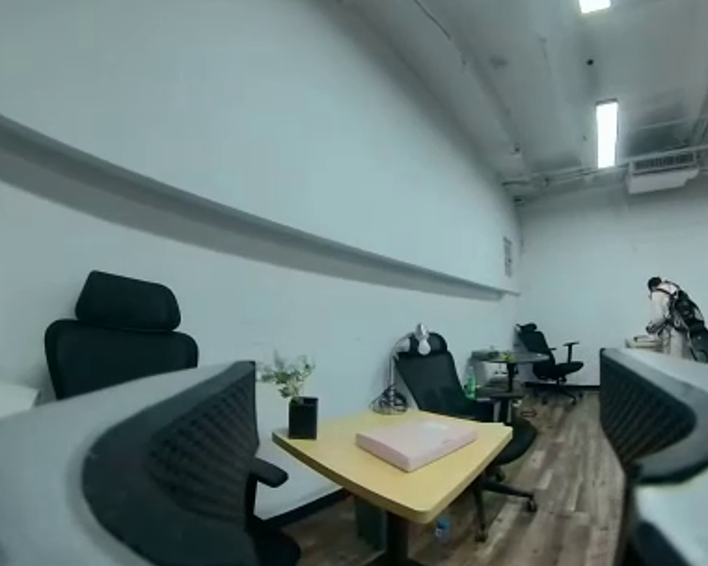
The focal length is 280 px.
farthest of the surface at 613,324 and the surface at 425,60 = The surface at 613,324
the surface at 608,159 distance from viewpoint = 2.0 m
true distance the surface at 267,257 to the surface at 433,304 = 1.5 m
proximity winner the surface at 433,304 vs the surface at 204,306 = The surface at 204,306
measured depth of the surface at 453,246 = 2.3 m
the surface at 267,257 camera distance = 1.3 m
